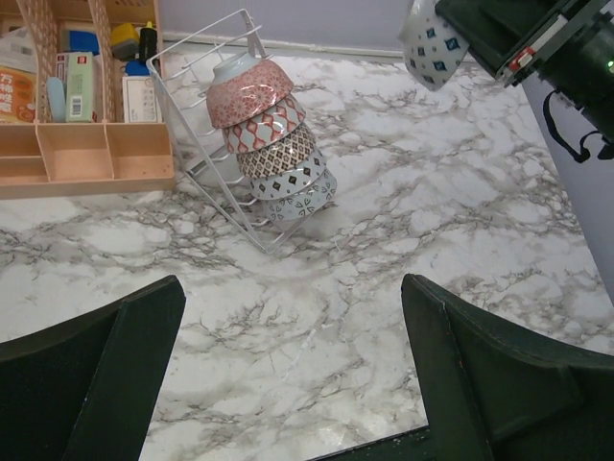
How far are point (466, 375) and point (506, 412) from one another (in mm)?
18

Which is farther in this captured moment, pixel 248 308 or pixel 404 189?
pixel 404 189

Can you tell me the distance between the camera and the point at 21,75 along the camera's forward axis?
0.542 meters

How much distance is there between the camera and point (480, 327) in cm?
8.9

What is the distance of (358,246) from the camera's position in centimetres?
64.7

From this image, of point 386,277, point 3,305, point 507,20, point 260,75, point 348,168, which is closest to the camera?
point 507,20

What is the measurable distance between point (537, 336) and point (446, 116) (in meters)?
0.812

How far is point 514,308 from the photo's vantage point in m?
0.693

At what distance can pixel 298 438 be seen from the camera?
52.4cm

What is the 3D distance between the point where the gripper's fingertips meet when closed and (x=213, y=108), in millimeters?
357

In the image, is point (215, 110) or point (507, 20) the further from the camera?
point (215, 110)

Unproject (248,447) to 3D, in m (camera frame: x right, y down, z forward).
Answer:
(-0.083, 0.285, 0.504)

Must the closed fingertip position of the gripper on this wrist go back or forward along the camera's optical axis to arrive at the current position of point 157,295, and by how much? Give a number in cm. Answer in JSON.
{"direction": "back", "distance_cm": 2.3}

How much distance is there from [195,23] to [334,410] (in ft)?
2.315

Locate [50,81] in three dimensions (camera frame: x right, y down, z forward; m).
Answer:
(-0.368, -0.219, 0.526)

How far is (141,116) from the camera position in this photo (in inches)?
22.48

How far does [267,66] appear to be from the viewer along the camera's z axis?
1.444 ft

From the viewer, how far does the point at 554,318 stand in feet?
2.332

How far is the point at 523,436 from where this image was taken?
6.6cm

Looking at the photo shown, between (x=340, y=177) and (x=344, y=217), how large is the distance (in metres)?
0.078

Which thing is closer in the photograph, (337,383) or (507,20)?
(507,20)

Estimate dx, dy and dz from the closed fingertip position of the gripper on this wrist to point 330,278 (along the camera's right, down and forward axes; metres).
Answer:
(0.040, 0.050, 0.465)

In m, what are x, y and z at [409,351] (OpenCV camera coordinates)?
(0.160, 0.187, 0.610)

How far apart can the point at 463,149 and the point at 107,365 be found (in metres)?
0.817

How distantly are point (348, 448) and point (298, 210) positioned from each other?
0.348 metres

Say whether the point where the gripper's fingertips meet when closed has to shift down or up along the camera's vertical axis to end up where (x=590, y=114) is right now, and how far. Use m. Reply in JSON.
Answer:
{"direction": "up", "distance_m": 0.121}

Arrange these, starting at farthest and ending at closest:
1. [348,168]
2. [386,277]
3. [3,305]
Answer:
[348,168], [386,277], [3,305]
